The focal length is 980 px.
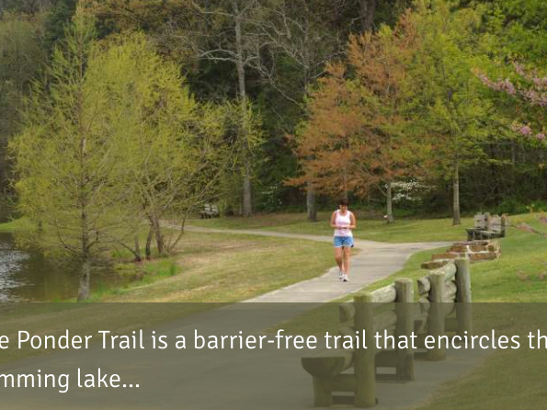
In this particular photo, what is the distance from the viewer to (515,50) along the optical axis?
92.0 ft

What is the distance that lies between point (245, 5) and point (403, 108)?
18918 millimetres

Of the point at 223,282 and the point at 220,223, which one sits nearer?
the point at 223,282

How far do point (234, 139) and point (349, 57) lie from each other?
43.9 ft

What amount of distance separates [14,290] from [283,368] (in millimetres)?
22039

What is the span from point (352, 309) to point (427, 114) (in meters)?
37.1

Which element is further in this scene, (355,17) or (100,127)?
(355,17)

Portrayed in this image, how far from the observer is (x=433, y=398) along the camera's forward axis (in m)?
11.5

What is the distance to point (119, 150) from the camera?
114 feet

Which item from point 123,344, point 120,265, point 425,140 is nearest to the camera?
point 123,344

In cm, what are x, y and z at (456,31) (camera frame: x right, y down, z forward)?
(866, -820, 4621)

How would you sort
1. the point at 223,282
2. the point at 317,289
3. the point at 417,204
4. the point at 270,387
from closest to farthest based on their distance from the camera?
the point at 270,387
the point at 317,289
the point at 223,282
the point at 417,204

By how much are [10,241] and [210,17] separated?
65.0 ft

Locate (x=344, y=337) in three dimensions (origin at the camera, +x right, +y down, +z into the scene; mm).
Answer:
(786, 1475, 10843)

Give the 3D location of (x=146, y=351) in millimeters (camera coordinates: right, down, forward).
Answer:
(-2097, 2424, 16143)

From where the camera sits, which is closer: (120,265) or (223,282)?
(223,282)

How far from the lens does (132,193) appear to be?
3744 cm

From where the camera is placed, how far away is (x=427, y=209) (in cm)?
5983

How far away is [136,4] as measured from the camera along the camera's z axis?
64821 millimetres

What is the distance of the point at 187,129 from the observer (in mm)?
45754

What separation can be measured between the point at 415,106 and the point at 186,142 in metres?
11.3

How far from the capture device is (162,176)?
139 feet

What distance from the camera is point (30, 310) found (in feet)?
89.8
